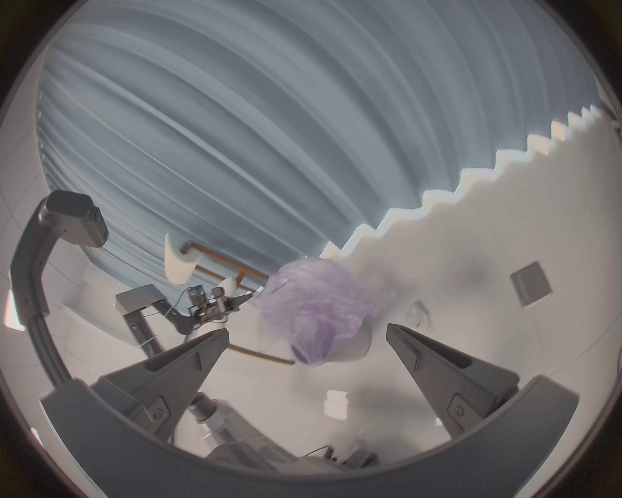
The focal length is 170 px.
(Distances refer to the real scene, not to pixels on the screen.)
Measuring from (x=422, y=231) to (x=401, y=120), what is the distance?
42.2 cm

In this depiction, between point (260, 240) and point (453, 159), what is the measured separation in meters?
0.96

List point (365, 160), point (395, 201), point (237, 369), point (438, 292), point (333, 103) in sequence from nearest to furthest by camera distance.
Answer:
point (333, 103) → point (438, 292) → point (365, 160) → point (395, 201) → point (237, 369)

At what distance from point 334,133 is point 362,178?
0.696 ft

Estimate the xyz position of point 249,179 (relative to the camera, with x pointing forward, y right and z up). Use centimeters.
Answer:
(57.3, -22.5, 25.9)

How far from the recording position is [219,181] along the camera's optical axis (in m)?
0.63

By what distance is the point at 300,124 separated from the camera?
456 millimetres

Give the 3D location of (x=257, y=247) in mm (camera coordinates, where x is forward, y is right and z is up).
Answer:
(913, -292, 10)

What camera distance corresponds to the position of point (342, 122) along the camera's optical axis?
0.43 metres

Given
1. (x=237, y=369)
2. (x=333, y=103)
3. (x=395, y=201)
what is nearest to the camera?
(x=333, y=103)

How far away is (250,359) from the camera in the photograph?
1.02m

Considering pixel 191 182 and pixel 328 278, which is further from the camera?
pixel 191 182

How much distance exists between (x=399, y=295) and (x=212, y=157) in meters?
0.92

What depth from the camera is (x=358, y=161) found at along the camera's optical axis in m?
0.56

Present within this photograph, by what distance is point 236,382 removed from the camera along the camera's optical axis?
1000mm

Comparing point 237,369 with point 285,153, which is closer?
point 285,153

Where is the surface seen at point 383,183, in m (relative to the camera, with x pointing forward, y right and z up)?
(0.591, 0.287, 0.258)

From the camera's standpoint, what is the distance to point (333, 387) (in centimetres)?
53.9

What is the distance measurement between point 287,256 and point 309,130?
691mm

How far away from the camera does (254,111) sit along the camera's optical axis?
1.312 ft

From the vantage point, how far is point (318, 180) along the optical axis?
0.64 m

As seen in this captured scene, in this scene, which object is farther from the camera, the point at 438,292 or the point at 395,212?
the point at 395,212

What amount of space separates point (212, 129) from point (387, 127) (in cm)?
58.7
